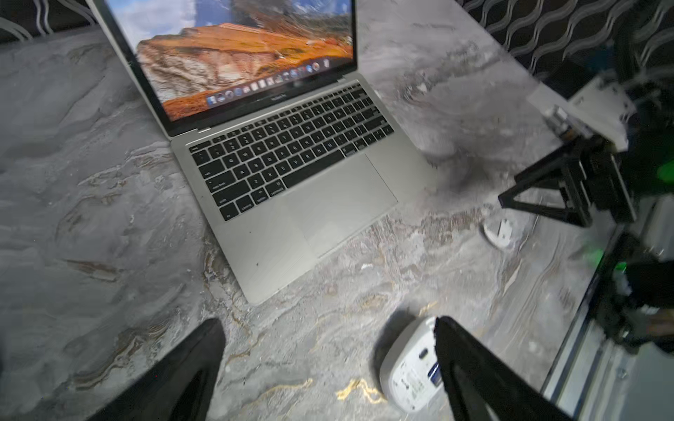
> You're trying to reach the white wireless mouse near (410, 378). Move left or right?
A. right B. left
A. right
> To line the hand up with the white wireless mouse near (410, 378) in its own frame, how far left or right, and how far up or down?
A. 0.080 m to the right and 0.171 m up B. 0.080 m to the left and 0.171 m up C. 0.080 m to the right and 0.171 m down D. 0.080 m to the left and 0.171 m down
C. 0.080 m to the right and 0.171 m down
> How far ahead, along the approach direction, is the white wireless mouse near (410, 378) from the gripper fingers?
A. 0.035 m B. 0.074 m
B. 0.074 m
